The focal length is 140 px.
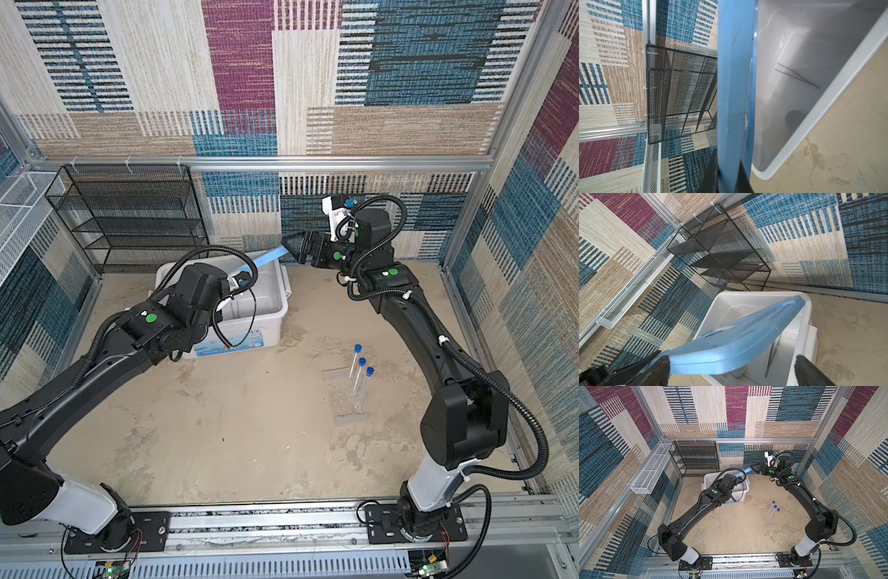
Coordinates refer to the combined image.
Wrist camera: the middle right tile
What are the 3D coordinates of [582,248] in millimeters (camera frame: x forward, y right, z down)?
(515, -571, -147)

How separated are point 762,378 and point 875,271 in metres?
0.399

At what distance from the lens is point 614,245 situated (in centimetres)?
57.0

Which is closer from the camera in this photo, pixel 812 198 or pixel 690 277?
pixel 812 198

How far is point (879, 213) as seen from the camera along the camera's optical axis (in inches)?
9.89

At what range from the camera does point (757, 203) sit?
36.9cm

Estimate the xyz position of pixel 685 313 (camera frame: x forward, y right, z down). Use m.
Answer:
(0.787, -0.269, 0.127)

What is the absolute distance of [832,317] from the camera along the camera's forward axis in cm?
39.4

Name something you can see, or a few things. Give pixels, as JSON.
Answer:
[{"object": "flat light-blue plastic lid", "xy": [740, 335]}]

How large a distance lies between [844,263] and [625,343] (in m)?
0.885

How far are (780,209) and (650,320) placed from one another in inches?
28.00

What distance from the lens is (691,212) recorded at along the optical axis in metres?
0.563

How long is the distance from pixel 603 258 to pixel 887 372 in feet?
3.008

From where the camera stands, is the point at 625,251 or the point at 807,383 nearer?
the point at 807,383

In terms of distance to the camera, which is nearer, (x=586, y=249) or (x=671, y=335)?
(x=586, y=249)

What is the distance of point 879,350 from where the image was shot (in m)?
0.301

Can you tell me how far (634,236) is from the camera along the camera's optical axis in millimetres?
608

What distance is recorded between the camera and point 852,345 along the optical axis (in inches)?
13.15
